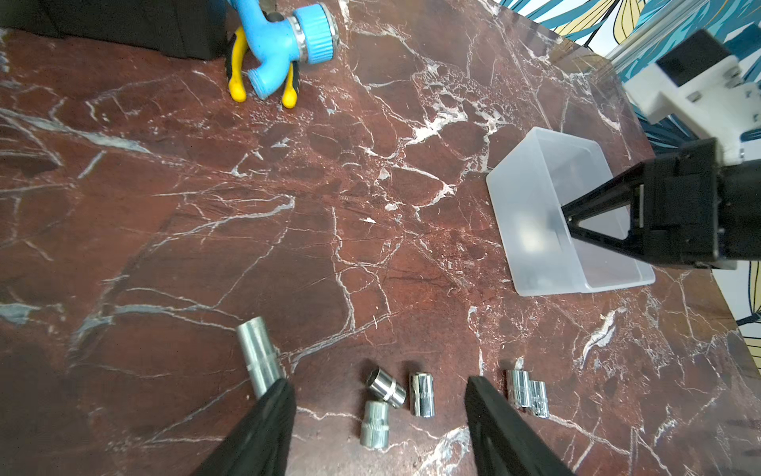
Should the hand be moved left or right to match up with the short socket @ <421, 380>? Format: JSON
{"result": "right"}

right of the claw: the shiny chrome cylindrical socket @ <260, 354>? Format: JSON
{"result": false}

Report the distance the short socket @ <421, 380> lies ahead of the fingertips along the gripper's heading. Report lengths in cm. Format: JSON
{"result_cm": 6.5}

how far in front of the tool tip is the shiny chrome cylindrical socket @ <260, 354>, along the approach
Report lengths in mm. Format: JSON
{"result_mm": 49}

